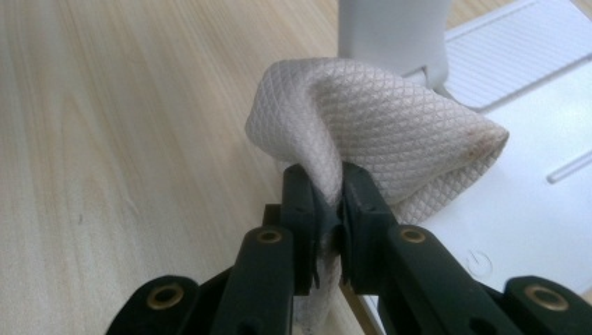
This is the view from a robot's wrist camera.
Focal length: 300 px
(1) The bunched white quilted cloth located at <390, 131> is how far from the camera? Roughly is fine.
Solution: 0.08 m
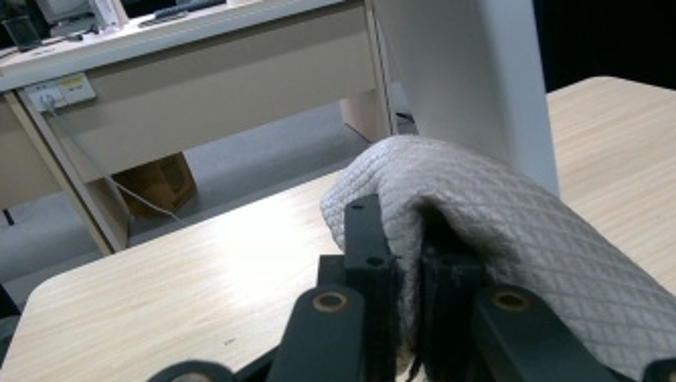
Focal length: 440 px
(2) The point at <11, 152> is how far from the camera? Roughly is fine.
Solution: 1.45 m
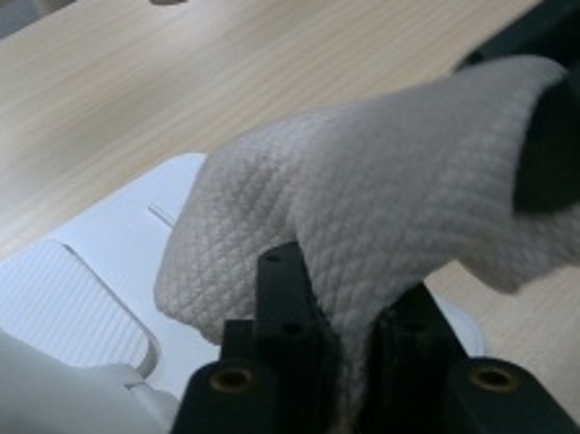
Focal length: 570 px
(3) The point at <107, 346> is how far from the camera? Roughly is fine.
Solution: 0.19 m
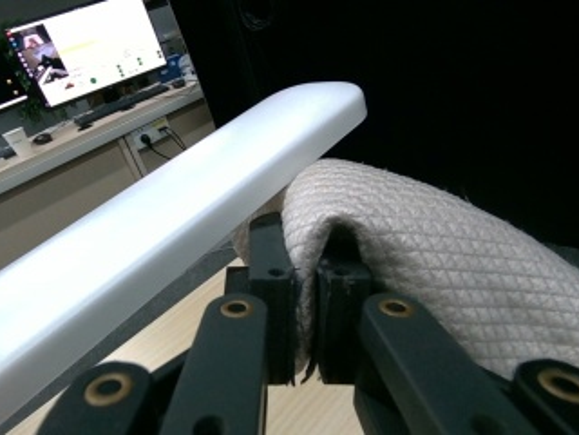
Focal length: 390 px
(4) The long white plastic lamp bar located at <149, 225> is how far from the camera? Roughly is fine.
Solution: 0.09 m
